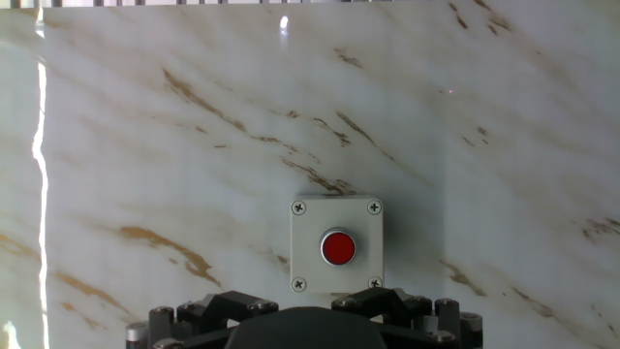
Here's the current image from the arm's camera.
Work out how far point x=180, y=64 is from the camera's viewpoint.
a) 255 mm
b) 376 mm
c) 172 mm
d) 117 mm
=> b) 376 mm
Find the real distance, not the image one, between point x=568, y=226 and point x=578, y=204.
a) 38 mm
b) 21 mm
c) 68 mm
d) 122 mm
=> b) 21 mm
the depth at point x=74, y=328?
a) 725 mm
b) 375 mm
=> b) 375 mm
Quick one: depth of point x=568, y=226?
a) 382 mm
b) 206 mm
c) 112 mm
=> a) 382 mm
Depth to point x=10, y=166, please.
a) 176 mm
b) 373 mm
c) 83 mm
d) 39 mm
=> b) 373 mm
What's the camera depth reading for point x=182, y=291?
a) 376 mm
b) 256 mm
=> a) 376 mm
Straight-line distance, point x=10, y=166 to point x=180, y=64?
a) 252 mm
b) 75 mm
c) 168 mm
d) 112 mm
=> c) 168 mm
